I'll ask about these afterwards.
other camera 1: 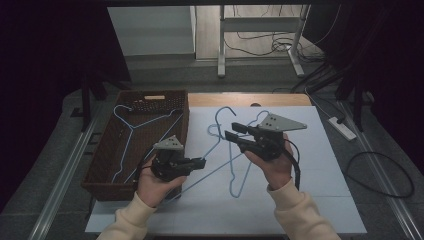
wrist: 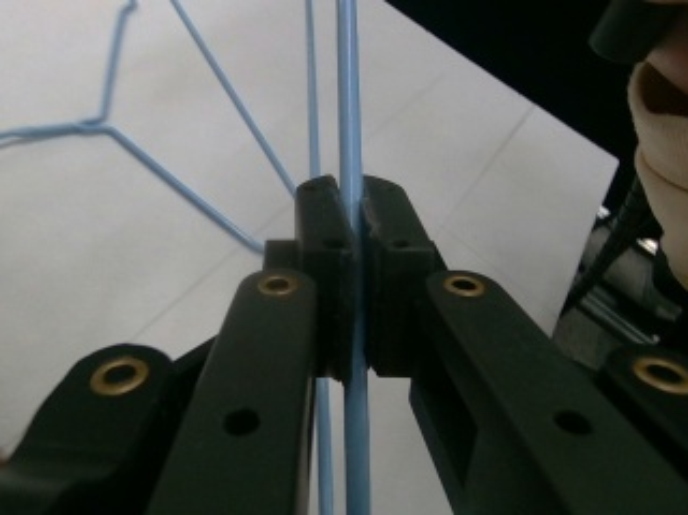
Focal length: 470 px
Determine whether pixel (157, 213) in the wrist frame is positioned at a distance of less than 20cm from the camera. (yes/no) No.
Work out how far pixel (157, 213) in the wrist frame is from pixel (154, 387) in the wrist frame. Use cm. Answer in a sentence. It's about 24.1cm.
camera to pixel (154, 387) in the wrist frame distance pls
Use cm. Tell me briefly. Roughly 6.0cm from the viewpoint.
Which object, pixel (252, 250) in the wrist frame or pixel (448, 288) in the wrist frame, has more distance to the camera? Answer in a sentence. Pixel (252, 250) in the wrist frame, it's more distant.
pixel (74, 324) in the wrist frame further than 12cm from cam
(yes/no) Yes.
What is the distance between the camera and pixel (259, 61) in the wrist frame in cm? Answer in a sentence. I'd say 39.4cm.
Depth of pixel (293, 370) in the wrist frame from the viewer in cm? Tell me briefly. Somewhere near 6.1cm.
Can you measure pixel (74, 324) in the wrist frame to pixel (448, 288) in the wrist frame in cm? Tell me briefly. Roughly 21.3cm.
